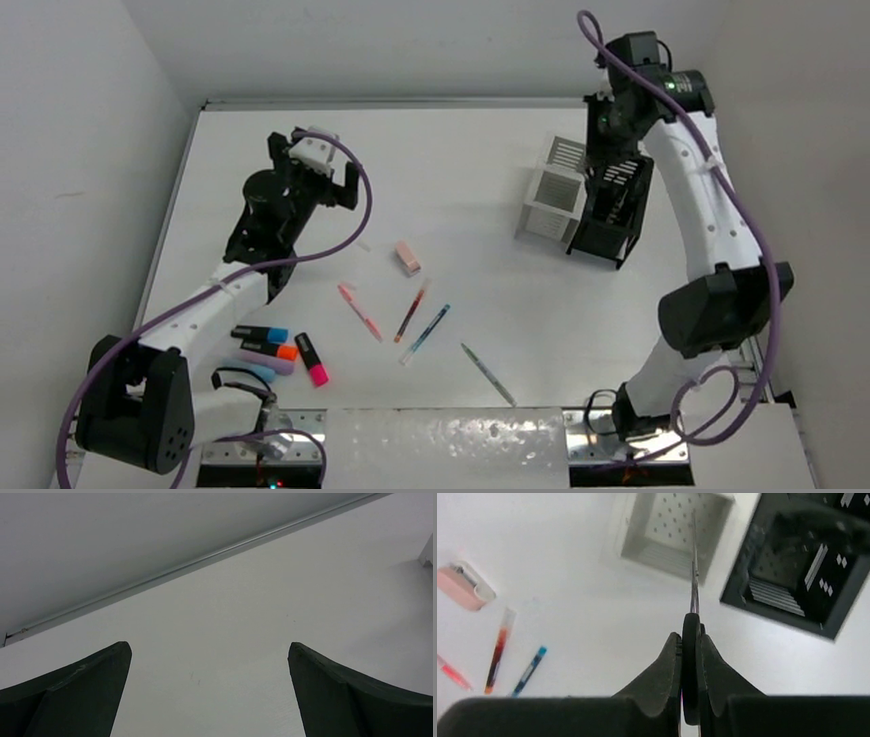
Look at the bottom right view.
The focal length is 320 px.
Q: Looking at the pink eraser near column 461, row 585, how wide is it?
A: About 1.6 in across.
Q: Quick one: depth of the pink eraser near column 461, row 585?
A: About 15.2 in.
